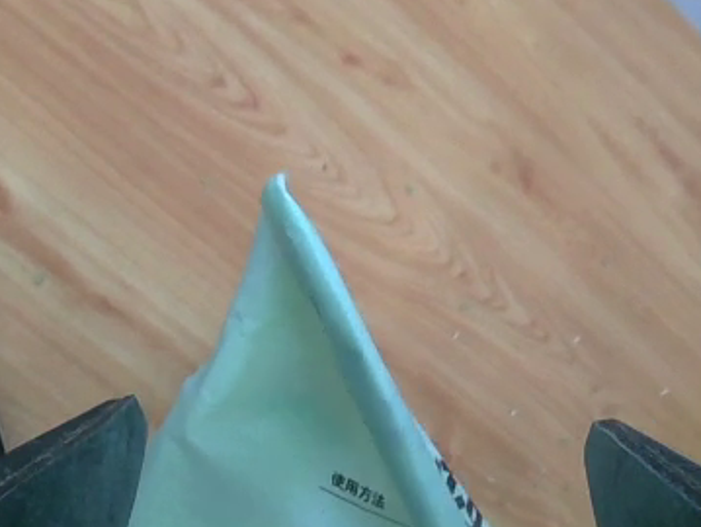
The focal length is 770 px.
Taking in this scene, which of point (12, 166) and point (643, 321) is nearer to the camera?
point (12, 166)

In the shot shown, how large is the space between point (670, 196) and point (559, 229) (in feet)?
0.353

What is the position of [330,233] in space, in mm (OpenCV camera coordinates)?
(-9, -13, 358)

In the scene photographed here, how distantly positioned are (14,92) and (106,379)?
0.124m

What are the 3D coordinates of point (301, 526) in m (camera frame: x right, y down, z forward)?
(-0.014, 0.073, 0.206)

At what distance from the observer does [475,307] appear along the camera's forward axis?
37.9cm

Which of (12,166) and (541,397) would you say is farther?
(541,397)

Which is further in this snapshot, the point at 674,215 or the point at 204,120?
the point at 674,215

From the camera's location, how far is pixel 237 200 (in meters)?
0.343

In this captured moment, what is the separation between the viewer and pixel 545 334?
0.393m

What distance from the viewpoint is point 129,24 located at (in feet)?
1.163

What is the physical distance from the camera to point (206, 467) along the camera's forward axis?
20.9cm

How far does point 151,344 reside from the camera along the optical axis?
0.983 ft

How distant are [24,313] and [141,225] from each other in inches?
2.35

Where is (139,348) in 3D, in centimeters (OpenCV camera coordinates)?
(-8.2, 3.3, 29.7)

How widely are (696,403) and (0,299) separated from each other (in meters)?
0.362

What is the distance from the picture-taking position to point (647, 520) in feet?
0.372

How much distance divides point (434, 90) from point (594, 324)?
0.155 metres

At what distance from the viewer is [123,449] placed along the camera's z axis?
0.458 ft

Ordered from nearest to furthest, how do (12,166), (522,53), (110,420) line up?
(110,420) → (12,166) → (522,53)

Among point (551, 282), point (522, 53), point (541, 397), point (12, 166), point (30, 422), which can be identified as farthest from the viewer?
point (522, 53)

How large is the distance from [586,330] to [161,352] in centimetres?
22.9

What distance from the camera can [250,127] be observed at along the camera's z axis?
14.24 inches
